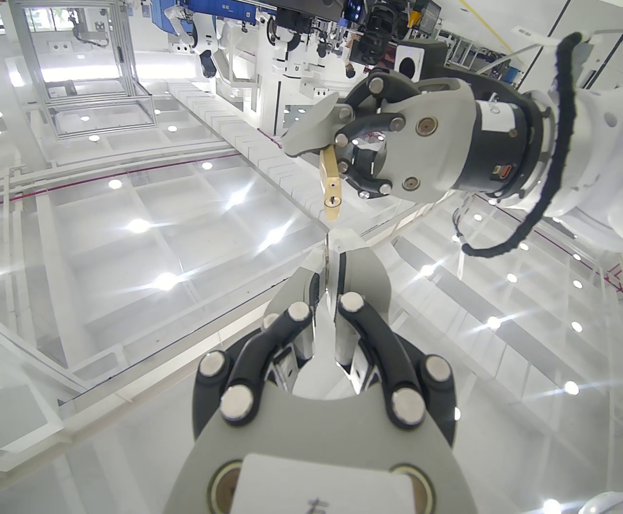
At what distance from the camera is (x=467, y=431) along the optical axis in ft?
7.536

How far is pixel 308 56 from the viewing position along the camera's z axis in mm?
3865

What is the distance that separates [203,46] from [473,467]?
5458 millimetres

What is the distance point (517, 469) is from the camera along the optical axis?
2.095 m

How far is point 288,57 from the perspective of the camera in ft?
11.421

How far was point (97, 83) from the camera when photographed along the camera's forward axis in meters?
2.534

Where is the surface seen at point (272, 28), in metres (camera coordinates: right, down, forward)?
(-0.564, -3.040, 3.156)

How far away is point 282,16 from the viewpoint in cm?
303.2

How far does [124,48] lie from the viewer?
2220 millimetres

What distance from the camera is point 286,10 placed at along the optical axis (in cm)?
294.9

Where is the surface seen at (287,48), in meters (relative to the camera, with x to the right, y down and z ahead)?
(-0.346, -2.738, 3.174)

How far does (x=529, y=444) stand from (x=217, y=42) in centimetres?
594.1

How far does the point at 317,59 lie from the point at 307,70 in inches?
9.80

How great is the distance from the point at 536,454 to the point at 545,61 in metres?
3.732

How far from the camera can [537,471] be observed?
6.824 ft

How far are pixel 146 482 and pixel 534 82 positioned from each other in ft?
12.847

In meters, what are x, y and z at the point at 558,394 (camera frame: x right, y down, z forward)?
(3.166, 1.961, 2.661)
